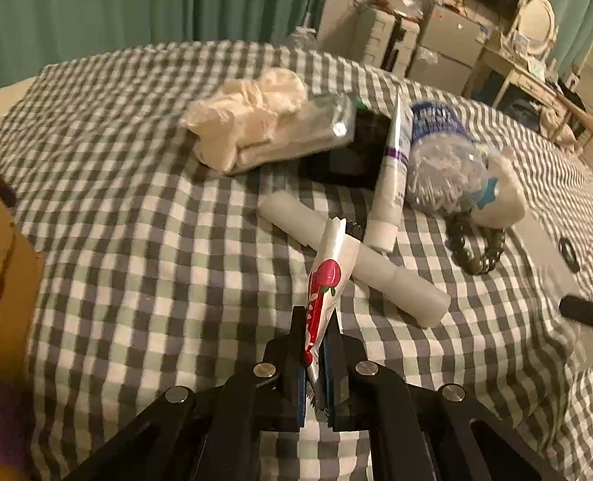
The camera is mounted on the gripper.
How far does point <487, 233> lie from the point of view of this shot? 196 millimeters
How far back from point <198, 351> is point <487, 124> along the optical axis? 169 millimeters
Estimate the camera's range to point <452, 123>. 174 millimeters
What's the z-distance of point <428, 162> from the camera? 171 millimeters
